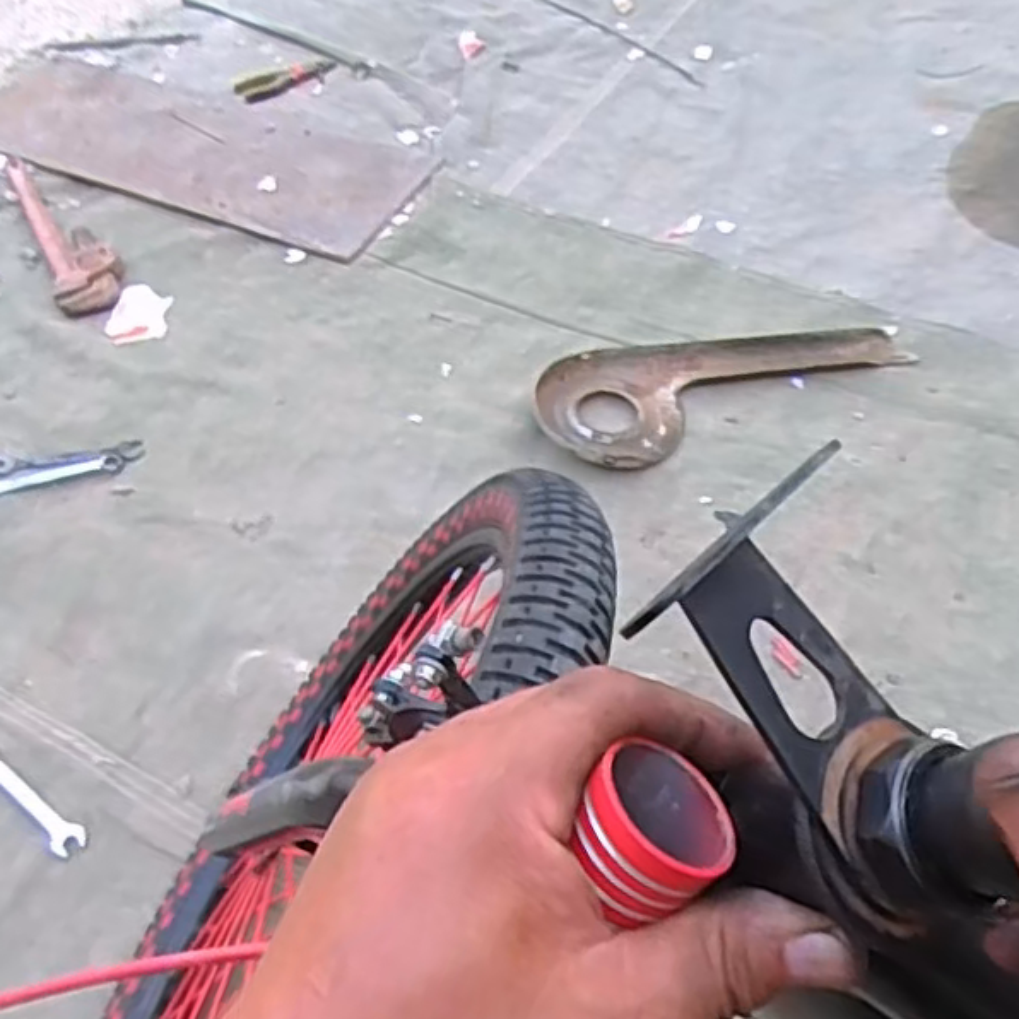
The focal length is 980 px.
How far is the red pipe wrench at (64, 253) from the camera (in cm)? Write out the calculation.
Edge pixels: (16, 158), (78, 318)
Real size across the line of sight ≈ 21.7 cm
Size in the image = √((78 − 16)² + (318 − 158)²) = 172 px
Distance = focal length × real size / size in the image = 980 × 21.7 / 172 = 123.6 cm
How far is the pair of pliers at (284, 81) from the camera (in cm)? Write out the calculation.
Edge pixels: (233, 93), (336, 65)
Real size across the line of sight ≈ 15.8 cm
Size in the image = √((336 − 233)² + (93 − 65)²) = 107 px
Distance = focal length × real size / size in the image = 980 × 15.8 / 107 = 144.7 cm
